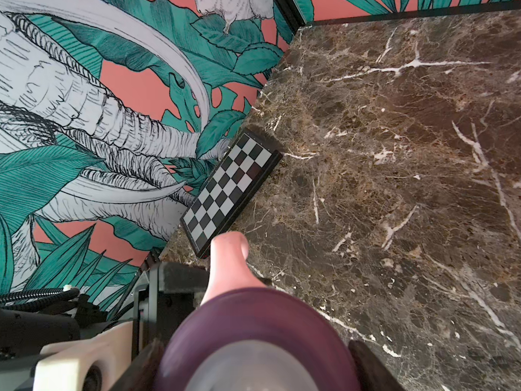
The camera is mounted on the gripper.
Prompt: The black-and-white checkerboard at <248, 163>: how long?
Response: Based on the photo, the length of the black-and-white checkerboard at <248, 163> is estimated at 268 mm.

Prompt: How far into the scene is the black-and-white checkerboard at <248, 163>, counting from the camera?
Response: The camera sees the black-and-white checkerboard at <248, 163> at a depth of 563 mm.

